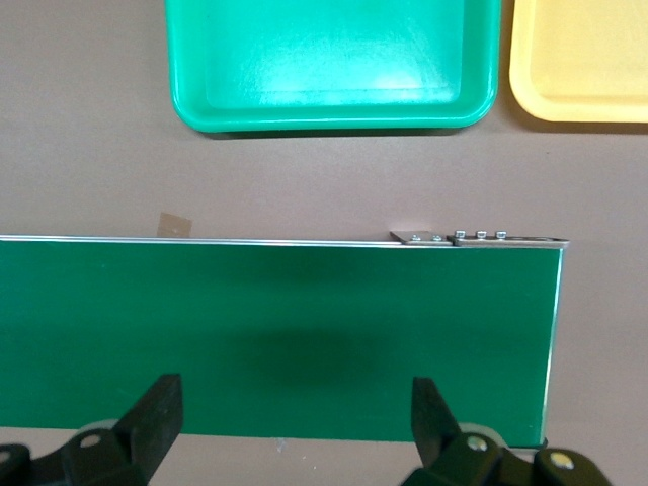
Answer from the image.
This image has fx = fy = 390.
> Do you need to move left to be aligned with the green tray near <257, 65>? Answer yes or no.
Yes.
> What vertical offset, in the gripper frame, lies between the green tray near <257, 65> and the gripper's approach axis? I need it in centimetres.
up by 18.8
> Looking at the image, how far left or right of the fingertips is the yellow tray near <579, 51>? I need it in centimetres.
right by 21.3
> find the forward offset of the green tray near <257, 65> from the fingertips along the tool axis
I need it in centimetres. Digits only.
18.2
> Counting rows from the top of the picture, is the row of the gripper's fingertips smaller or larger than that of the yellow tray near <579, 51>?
Larger.
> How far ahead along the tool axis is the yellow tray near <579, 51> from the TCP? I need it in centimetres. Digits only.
16.6
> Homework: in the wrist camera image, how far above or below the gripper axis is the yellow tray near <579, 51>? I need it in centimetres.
up by 19.5
